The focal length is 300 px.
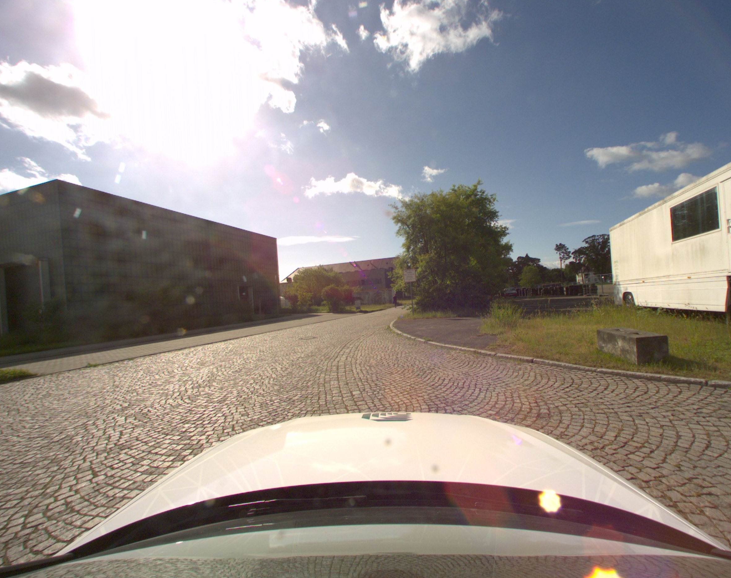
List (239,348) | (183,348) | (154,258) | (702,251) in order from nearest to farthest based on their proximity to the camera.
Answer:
(702,251)
(239,348)
(183,348)
(154,258)

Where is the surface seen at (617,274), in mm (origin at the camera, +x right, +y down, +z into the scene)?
(10659, -593, 12135)

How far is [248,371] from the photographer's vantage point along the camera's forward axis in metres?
7.13

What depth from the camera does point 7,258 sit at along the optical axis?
921 inches

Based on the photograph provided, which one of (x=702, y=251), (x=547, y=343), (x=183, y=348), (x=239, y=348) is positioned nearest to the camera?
(x=547, y=343)

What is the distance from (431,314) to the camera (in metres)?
17.4

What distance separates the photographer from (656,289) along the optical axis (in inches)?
364

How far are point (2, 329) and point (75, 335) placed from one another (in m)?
13.7

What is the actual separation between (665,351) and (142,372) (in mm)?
11112

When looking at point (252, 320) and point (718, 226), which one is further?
point (252, 320)

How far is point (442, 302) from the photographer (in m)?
18.4

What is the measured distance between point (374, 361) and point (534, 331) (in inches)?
185

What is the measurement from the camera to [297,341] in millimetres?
12019

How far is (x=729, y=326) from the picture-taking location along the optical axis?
19.3 ft

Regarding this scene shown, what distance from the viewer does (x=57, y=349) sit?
1461cm

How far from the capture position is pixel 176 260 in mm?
28533

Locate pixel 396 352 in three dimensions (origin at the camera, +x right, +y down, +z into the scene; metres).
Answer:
(0.86, 1.70, 7.98)

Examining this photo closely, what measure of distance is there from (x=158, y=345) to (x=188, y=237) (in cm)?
1949

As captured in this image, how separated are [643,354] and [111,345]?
19.2 m

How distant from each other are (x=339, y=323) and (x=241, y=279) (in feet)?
69.9

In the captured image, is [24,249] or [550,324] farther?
[24,249]

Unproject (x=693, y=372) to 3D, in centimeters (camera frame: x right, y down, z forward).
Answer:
(481, 120, 409)

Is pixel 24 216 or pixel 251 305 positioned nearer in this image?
pixel 24 216
